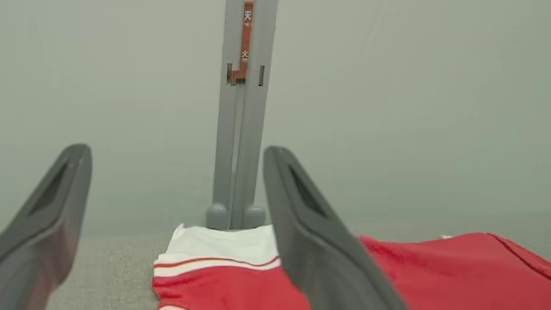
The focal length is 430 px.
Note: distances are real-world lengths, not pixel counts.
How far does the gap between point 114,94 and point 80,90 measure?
56 millimetres

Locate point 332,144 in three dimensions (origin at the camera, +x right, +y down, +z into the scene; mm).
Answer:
(98, -20, 828)

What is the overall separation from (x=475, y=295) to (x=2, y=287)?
0.428 meters

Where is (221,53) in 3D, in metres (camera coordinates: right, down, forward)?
(-0.086, -0.167, 0.699)

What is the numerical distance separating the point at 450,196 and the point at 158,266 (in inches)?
28.97

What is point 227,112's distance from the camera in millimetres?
742

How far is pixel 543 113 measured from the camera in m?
0.965

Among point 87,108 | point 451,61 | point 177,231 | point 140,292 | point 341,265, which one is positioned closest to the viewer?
point 341,265

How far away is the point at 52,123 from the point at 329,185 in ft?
1.690

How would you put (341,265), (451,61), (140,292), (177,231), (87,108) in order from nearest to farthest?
(341,265) → (140,292) → (177,231) → (87,108) → (451,61)

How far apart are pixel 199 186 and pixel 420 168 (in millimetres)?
427

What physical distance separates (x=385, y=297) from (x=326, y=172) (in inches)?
30.46

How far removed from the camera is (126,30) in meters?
0.630

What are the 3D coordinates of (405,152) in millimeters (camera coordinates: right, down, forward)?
(235, -7, 889)

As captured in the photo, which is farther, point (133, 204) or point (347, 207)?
point (347, 207)

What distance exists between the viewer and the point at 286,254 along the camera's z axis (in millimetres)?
91

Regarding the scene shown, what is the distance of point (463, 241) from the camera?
50.4 cm

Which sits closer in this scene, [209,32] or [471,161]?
[209,32]

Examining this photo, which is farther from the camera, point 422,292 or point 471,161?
point 471,161

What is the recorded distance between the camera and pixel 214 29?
680mm

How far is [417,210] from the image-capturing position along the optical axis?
0.951 metres

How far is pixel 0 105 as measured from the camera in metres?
0.597

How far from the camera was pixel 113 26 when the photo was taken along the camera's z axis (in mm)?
621
